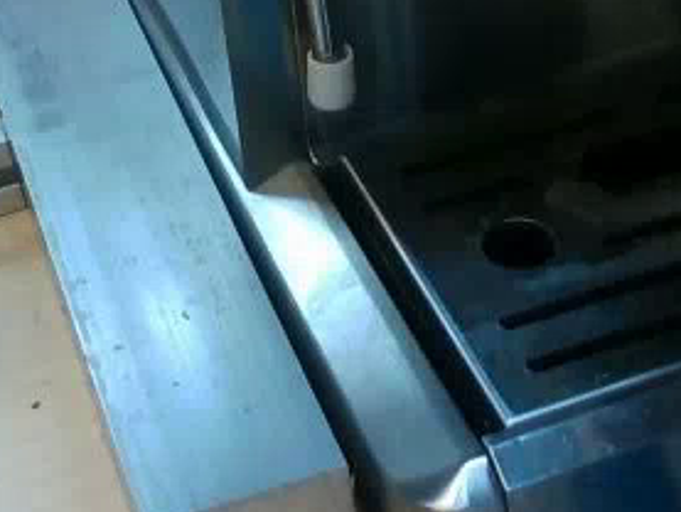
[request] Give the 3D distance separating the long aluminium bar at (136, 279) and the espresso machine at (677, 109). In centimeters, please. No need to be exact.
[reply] Just about 16 cm.
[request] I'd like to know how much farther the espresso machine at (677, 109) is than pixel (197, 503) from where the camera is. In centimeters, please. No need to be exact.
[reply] Around 9 cm, I think.
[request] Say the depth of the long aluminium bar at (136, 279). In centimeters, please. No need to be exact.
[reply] Approximately 40 cm.
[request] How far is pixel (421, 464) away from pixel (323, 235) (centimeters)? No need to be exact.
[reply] About 8 cm.
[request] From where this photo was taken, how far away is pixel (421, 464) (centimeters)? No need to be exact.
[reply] Roughly 35 cm.
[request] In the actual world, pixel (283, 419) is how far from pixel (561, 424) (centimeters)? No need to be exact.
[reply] 7 cm or so.
